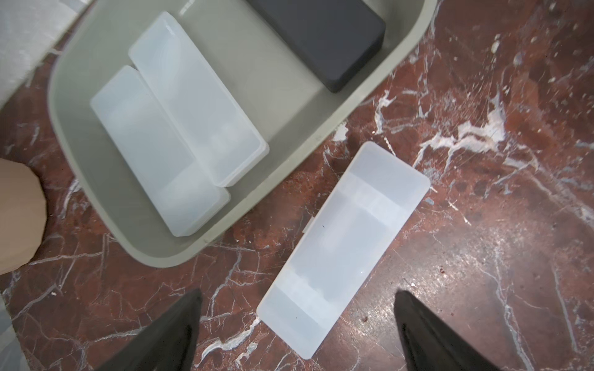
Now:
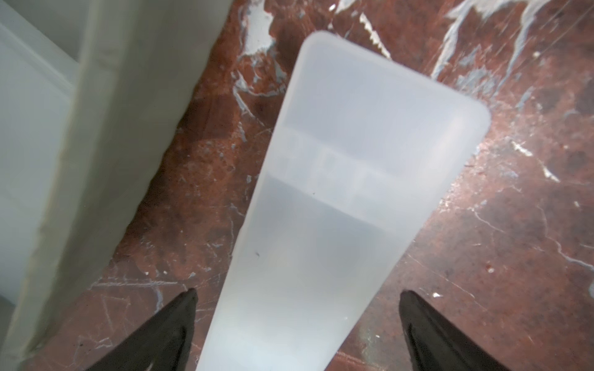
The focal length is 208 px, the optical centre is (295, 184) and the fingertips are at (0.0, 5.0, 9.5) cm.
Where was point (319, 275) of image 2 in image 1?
[351, 244]
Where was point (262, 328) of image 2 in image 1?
[312, 275]
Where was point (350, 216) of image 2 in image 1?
[371, 215]
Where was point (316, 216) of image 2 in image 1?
[355, 213]
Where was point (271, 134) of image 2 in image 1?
[341, 175]
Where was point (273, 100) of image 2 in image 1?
[340, 161]
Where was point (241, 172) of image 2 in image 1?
[316, 190]
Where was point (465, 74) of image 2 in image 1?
[426, 168]
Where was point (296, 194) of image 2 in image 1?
[348, 200]
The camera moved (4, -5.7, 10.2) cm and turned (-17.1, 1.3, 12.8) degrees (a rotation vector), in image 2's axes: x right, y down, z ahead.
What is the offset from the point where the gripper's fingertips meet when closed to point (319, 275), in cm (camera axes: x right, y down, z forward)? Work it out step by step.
Same point in image 1: (351, 244)
Lens distortion: small
Without the rotation = (351, 244) rotated by (17.1, -1.3, -12.8) degrees = (349, 168)
Shift in y = 168 - 275 = -107 px
Pixels from centre = 168 - 184 = -16 px
Depth = (focal length · move down - pixels from centre · move ahead) / shift = (208 · (-5.7) - (-16) · 10.2) / (-107) = (-1185.6 - (-163.2)) / (-107) = -1022.4 / (-107) = 9.6 cm
Right of the camera ≈ 1.1 cm
Down from the camera ≈ 3.9 cm
Offset = (right, down, depth) - fingertips = (1.1, 3.9, 9.6) - (0.0, 5.0, 9.5) = (1.1, -1.1, 0.1) cm
Is that point where the fingertips would close? maybe
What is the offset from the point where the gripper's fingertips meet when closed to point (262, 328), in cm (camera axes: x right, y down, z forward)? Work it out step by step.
Same point in image 1: (312, 275)
Lens distortion: small
Without the rotation = (312, 275) rotated by (17.1, -1.3, -12.8) degrees = (318, 203)
Shift in y = 203 - 328 = -125 px
Pixels from centre = 203 - 184 = 19 px
Depth = (focal length · move down - pixels from centre · move ahead) / shift = (208 · (-5.7) - 19 · 10.2) / (-125) = (-1185.6 - 193.8) / (-125) = -1379.4 / (-125) = 11.0 cm
Right of the camera ≈ -1.7 cm
Down from the camera ≈ 7.2 cm
Offset = (right, down, depth) - fingertips = (-1.7, 7.2, 11.0) - (0.0, 5.0, 9.5) = (-1.7, 2.2, 1.5) cm
Is that point where the fingertips would close? no
